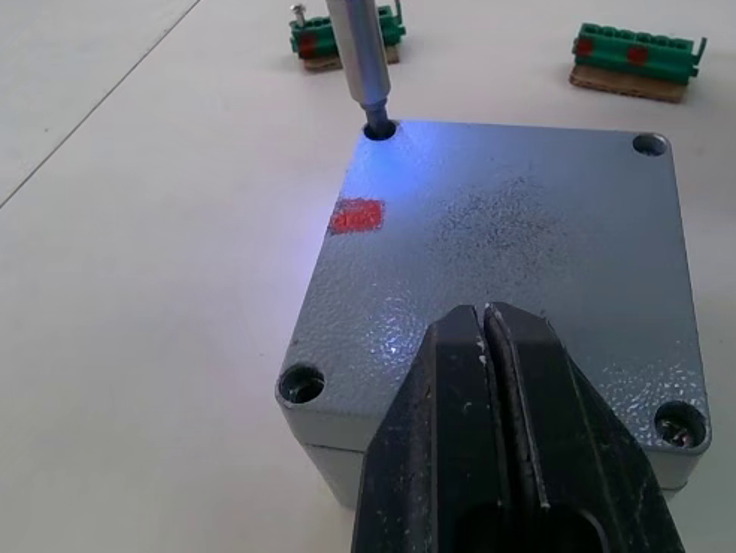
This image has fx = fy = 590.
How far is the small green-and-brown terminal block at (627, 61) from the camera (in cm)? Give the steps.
Actual span ≈ 4.5 cm
Opposite edges: (575, 55), (698, 71)
Span in the image = √((698 - 575)² + (71 - 55)²) = 124 px
Distance = focal length × actual span / span in the image = 590 × 4.5 / 124 = 21.4 cm
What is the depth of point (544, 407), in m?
0.068
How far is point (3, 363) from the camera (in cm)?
16.4
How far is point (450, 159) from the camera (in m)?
0.134
